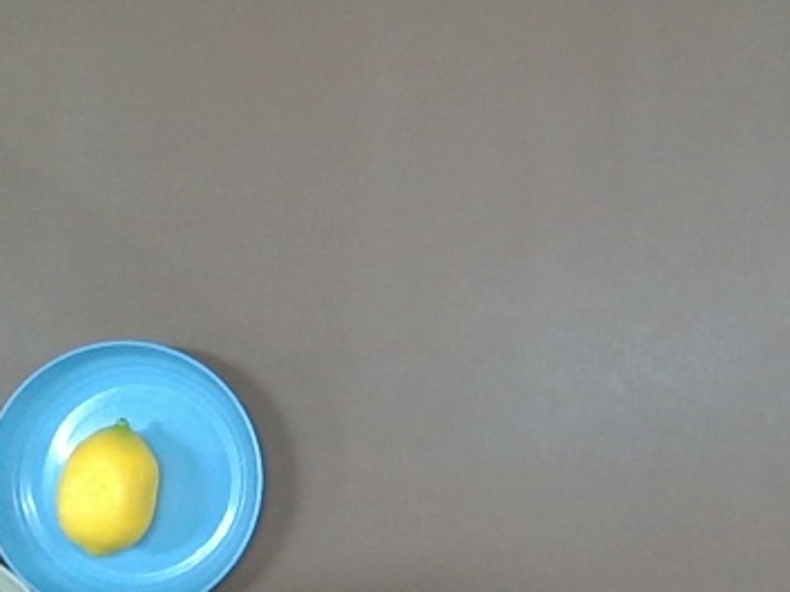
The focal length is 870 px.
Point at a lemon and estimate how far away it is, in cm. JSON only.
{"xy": [108, 492], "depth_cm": 57.1}
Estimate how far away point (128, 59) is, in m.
0.646
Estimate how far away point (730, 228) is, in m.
0.647
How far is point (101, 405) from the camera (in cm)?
63.1
